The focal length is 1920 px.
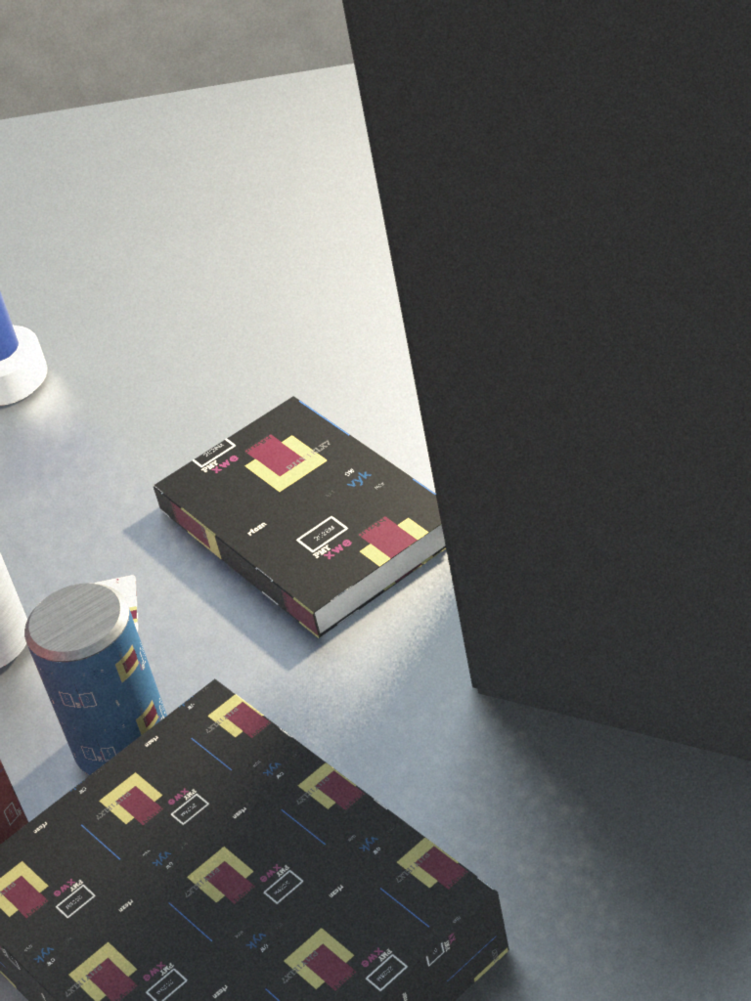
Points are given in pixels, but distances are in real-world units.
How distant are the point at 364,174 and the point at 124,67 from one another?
197.6 centimetres

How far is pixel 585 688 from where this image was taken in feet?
3.906

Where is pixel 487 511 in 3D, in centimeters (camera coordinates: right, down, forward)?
(6.5, 0.7, 111.8)

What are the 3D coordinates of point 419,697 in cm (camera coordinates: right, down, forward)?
(2.9, 12.8, 124.9)

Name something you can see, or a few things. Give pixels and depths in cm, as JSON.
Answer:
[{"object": "can", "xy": [93, 671], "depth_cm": 116.6}]

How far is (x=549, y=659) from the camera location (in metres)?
1.187

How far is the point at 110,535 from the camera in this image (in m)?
1.416

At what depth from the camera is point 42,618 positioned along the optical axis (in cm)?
118.3

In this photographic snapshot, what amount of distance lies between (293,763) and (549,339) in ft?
1.033

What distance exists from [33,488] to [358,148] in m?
0.490

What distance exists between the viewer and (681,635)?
3.666 ft

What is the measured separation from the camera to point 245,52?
142.01 inches

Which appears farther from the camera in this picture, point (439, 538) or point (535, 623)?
point (439, 538)

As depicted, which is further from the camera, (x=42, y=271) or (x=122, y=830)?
(x=42, y=271)

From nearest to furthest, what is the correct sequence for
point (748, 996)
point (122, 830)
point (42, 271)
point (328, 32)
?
1. point (748, 996)
2. point (122, 830)
3. point (42, 271)
4. point (328, 32)

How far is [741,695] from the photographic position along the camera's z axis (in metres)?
1.130

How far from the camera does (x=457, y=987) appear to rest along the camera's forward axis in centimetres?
107.2

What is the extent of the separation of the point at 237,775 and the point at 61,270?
2.226ft
